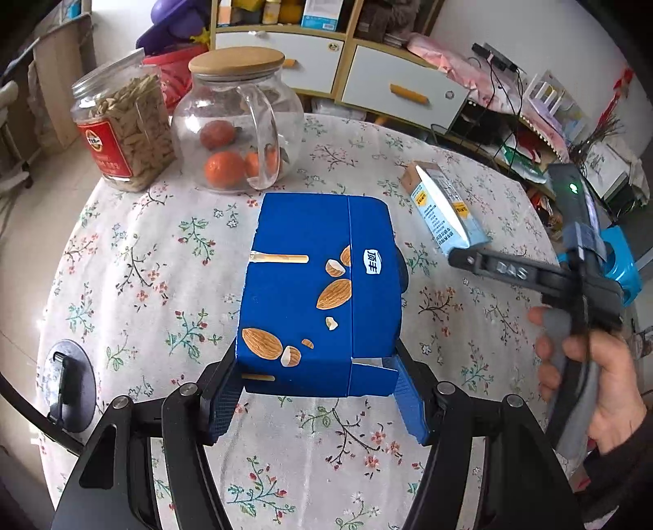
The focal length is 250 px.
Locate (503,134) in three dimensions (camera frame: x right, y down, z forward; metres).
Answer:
(0.740, -0.564, 0.679)

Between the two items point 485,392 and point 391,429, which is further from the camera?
point 485,392

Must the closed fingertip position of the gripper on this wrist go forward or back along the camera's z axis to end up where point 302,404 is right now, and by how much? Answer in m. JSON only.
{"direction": "forward", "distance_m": 0.023}

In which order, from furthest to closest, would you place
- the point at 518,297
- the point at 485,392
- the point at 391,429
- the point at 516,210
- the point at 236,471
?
the point at 516,210, the point at 518,297, the point at 485,392, the point at 391,429, the point at 236,471

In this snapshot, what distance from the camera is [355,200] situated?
13.0 centimetres

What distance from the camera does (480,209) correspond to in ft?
0.989

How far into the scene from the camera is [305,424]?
0.148 meters

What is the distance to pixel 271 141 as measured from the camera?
149 mm

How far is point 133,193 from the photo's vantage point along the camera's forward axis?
209 mm

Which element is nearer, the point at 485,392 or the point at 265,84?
the point at 265,84

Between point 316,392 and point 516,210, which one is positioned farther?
point 516,210

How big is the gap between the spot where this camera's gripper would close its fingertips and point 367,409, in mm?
77

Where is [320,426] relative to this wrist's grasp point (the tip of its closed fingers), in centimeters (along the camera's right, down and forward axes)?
(0.2, 7.0, 1.8)

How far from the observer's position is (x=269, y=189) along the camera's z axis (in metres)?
0.234

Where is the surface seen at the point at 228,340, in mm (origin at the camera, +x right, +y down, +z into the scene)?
(-64, 47, 164)

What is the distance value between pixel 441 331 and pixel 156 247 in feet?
0.861

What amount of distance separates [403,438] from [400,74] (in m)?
0.795

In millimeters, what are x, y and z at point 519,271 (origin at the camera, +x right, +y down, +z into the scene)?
(130, -2, 123)

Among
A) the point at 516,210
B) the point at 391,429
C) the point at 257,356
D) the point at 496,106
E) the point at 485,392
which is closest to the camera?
the point at 257,356

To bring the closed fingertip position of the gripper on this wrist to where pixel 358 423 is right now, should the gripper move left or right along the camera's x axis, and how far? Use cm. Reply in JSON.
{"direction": "right", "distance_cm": 2.9}

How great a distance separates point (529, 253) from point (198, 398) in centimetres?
44.2

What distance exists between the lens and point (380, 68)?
1.652 feet

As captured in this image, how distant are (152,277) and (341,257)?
158 mm

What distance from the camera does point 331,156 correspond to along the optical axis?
27.5 cm

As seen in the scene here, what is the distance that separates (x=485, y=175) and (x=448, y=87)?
1.347 feet

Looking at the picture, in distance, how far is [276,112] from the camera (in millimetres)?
178
